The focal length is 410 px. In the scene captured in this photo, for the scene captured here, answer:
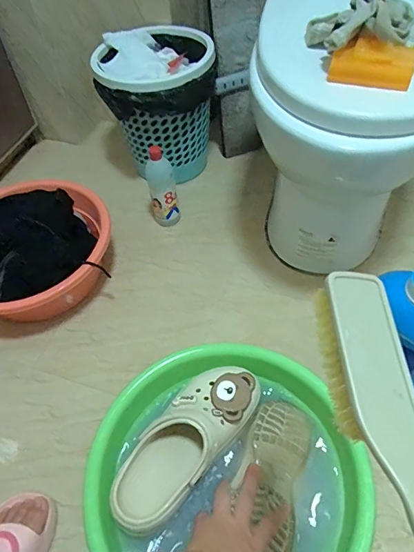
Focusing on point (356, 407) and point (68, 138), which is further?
point (68, 138)

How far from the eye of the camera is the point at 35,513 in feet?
2.001

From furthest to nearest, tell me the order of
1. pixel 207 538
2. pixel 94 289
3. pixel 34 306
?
1. pixel 94 289
2. pixel 34 306
3. pixel 207 538

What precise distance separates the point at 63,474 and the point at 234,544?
354mm

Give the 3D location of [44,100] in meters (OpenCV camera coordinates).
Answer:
(-0.435, -0.470, 1.107)

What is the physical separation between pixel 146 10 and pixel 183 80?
10.92 inches

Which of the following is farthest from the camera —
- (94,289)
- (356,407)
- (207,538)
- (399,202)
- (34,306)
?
(399,202)

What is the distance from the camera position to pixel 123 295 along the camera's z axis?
2.864 ft

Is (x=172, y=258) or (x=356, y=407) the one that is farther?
(x=172, y=258)

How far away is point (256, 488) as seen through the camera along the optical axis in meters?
0.538

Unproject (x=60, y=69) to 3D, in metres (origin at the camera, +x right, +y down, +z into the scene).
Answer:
(-0.384, -0.541, 1.083)

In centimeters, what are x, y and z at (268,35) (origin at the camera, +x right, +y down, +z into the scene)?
(9.3, -36.2, 62.3)

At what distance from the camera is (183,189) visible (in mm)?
1046

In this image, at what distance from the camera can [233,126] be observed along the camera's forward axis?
3.416ft

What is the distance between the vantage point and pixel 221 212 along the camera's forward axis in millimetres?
1012

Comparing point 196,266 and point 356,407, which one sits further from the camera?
point 196,266

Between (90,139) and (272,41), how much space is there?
0.683 m

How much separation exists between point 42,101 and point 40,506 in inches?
38.02

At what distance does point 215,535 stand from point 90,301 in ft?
1.695

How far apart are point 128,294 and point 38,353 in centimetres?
21.0

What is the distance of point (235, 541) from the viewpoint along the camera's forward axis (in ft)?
1.575

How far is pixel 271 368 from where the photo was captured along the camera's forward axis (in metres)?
0.649

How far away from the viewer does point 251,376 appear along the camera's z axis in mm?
616
